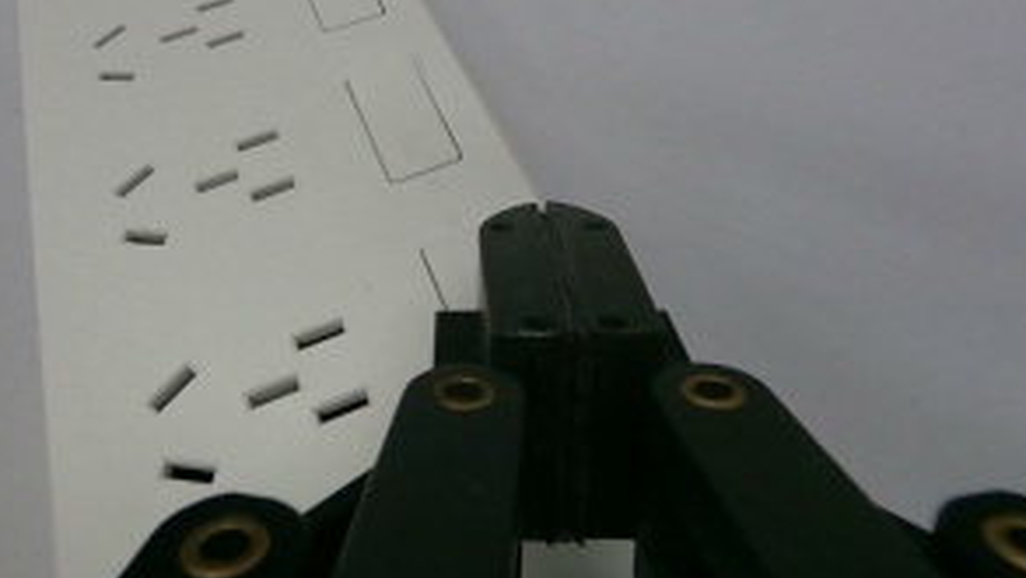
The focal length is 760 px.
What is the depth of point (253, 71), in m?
0.15
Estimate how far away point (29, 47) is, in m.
0.16
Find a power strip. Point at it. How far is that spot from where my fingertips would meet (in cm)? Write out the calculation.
Where the fingertips would meet: pixel (534, 279), depth ≈ 11.2 cm
Power strip: pixel (271, 166), depth ≈ 13.6 cm
Forward = object depth − fingertip depth = 13.6 − 11.2 = 2.4 cm
Right of the fingertips ≈ -4.5 cm
Down from the fingertips ≈ -1.8 cm
Distance = √(forward² + right² + down²) = √(2.4² + (-4.5)² + (-1.8)²) = 5.4 cm
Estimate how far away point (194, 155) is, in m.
0.14
